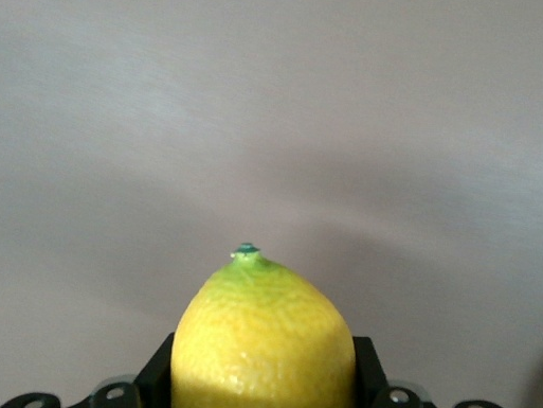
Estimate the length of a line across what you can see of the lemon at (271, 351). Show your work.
Actual size ≈ 5.7 cm
Opposite edges: (172, 351), (354, 351)
Size in the image = 354 - 172 = 182 px
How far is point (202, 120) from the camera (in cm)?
25.1
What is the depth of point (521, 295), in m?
0.276
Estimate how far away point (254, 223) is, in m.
0.263
